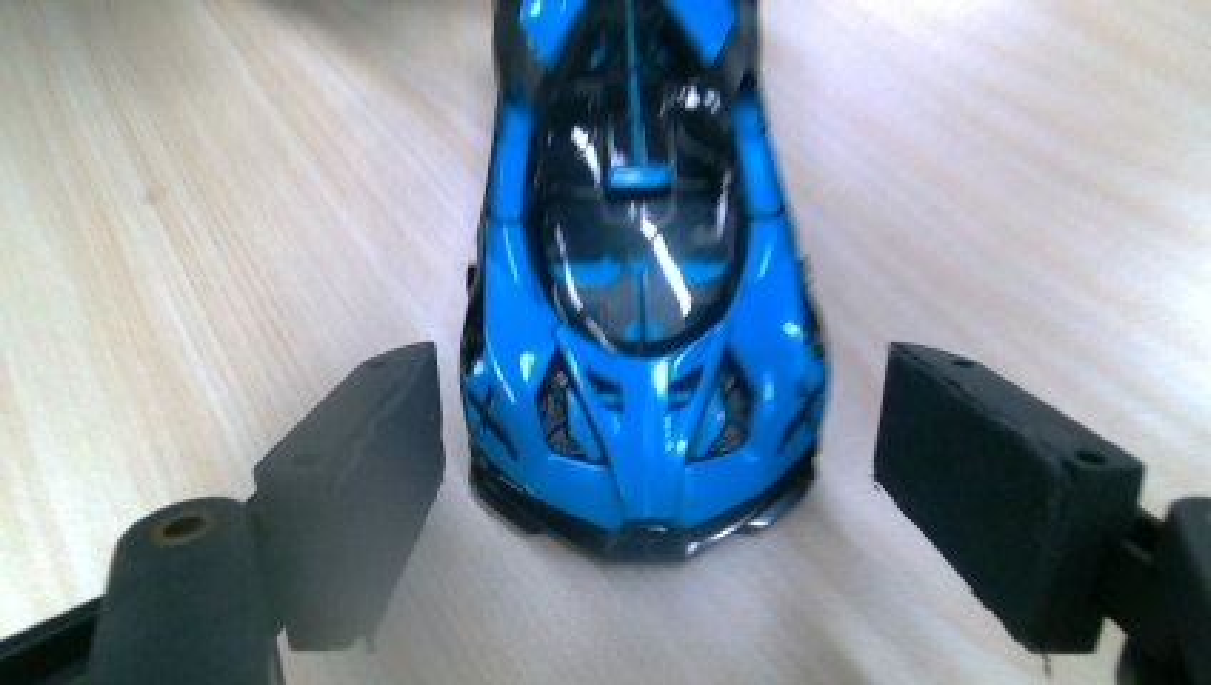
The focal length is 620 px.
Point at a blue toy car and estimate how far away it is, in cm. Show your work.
Location: (641, 355)
Edges: (469, 279), (804, 279)
Apparent size = 804 − 469 = 335 px
True size ≈ 6.4 cm
Depth = focal length × true size ÷ apparent size = 620 × 6.4 ÷ 335 = 11.8 cm
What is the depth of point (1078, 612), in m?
0.064
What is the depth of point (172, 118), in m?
0.176
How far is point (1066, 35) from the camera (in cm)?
19.0
